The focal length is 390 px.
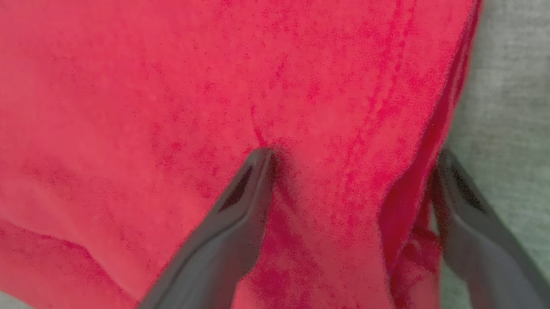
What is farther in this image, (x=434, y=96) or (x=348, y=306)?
(x=348, y=306)

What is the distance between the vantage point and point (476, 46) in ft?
0.261

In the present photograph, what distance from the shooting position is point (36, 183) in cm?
16.8

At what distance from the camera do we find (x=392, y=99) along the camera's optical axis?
0.094m

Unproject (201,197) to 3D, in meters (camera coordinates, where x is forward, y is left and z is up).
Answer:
(0.134, 0.024, -0.014)

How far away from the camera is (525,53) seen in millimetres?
75

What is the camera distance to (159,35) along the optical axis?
13.2cm

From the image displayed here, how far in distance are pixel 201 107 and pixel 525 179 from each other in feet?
0.315

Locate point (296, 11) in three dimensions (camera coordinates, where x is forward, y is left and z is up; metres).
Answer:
(0.104, -0.006, 0.039)

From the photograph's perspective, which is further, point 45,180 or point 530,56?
point 45,180

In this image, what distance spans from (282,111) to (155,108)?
4.9 centimetres

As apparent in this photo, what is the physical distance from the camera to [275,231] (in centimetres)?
12.2

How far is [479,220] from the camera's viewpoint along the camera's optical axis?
0.248ft

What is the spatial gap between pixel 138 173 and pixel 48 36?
64 mm

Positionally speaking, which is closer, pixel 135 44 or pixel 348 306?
pixel 348 306

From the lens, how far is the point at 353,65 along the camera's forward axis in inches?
3.90

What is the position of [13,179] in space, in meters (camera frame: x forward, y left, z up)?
(0.176, 0.105, -0.010)

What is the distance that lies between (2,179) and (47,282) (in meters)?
0.048

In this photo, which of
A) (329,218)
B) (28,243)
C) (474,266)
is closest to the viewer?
(474,266)

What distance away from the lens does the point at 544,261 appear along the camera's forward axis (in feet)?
0.265

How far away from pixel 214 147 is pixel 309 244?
43 mm

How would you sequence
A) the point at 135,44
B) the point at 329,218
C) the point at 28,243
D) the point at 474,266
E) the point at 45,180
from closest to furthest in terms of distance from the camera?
the point at 474,266, the point at 329,218, the point at 135,44, the point at 45,180, the point at 28,243

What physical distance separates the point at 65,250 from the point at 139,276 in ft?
0.183
